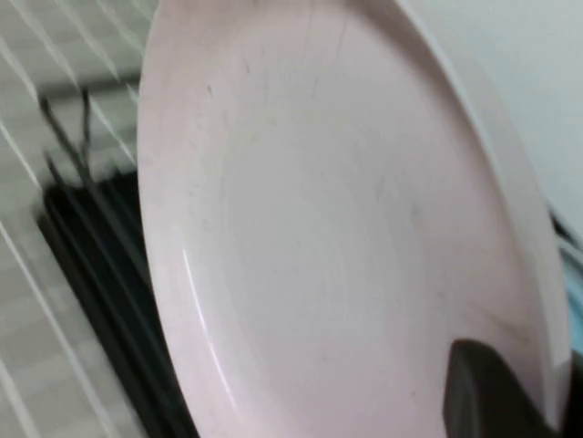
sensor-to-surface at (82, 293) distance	15 in
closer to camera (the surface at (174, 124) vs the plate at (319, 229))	The plate at (319, 229)
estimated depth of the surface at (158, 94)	8 in
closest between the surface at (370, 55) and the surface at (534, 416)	The surface at (534, 416)
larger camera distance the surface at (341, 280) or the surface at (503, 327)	The surface at (341, 280)
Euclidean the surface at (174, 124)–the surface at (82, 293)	8 in
